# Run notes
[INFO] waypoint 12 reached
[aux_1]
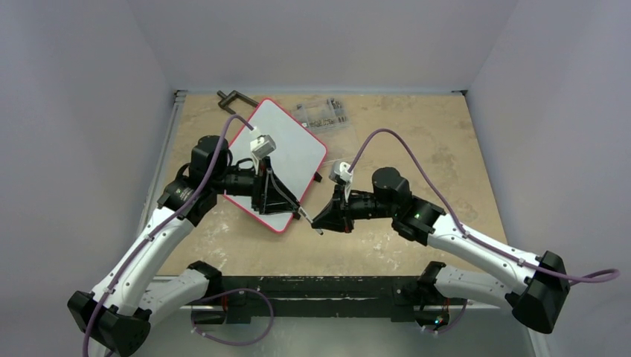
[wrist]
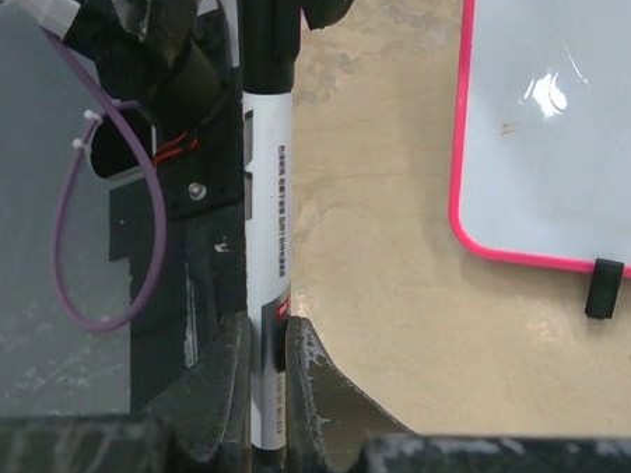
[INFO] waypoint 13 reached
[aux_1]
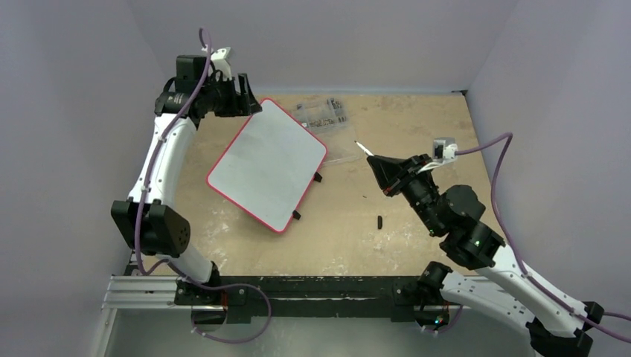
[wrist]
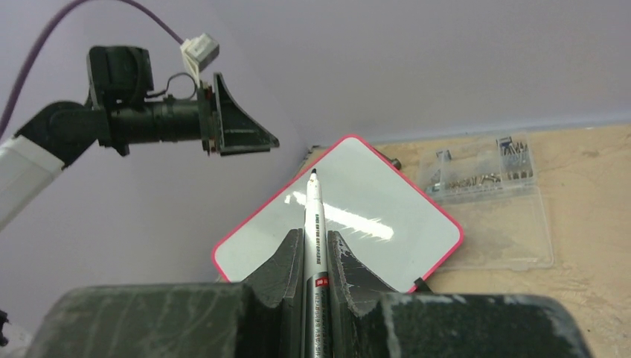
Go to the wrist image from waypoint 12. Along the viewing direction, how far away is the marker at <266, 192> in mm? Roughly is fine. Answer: It's about 124 mm away.
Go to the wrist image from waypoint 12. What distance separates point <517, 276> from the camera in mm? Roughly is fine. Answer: It's about 359 mm away.
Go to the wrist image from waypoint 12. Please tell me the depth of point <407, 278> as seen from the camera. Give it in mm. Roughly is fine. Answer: Its depth is about 381 mm.
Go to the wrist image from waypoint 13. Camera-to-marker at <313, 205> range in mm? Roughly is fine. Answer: Roughly 156 mm from the viewpoint.
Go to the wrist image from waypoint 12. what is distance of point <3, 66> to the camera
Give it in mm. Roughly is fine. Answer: Somewhere near 609 mm.
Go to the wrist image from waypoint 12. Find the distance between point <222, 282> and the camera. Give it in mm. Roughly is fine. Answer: Roughly 416 mm.
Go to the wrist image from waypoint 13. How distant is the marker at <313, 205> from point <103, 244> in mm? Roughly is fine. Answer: 712 mm
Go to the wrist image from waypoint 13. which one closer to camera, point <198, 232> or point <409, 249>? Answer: I'd say point <409, 249>.
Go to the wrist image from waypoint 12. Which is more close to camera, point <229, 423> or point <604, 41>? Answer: Point <229, 423> is closer to the camera.
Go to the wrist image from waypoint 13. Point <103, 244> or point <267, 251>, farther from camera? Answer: Point <103, 244> is deeper.
